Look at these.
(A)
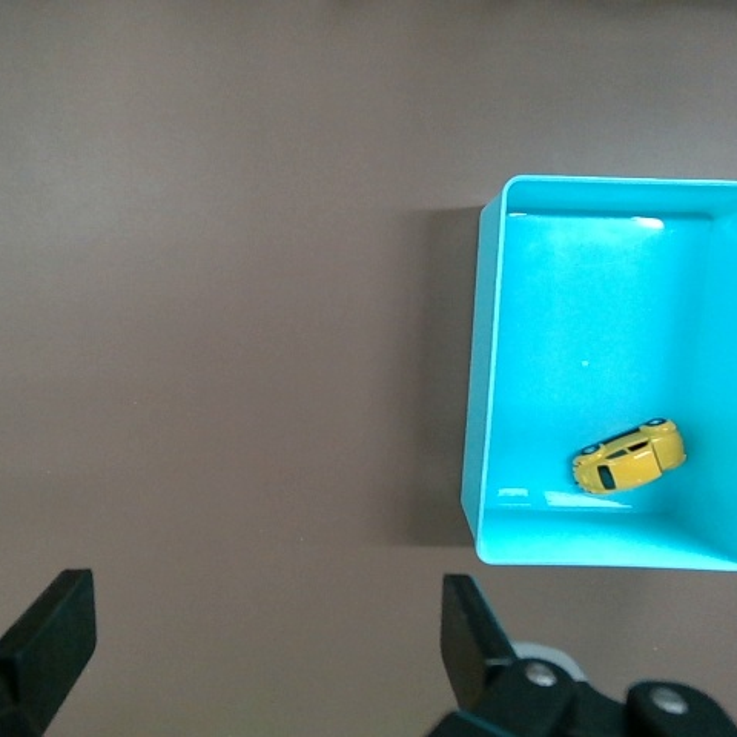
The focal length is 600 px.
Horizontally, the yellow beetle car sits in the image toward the right.
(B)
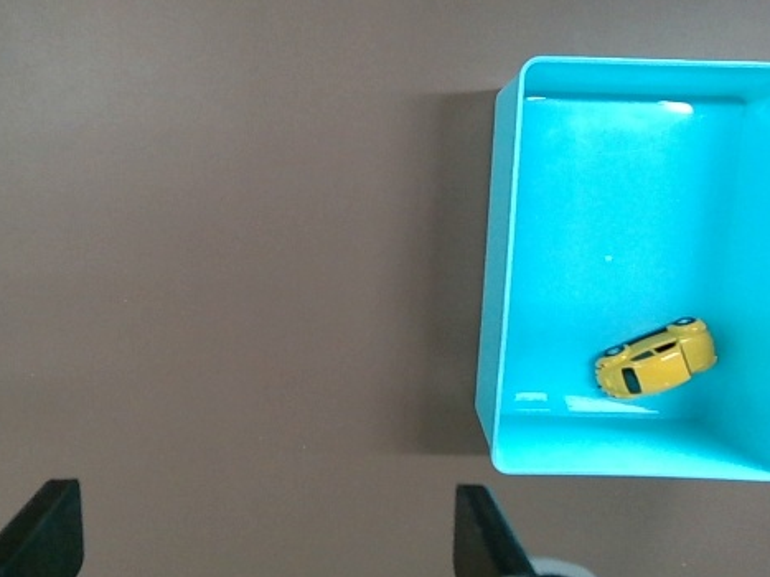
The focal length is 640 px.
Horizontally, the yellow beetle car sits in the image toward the right.
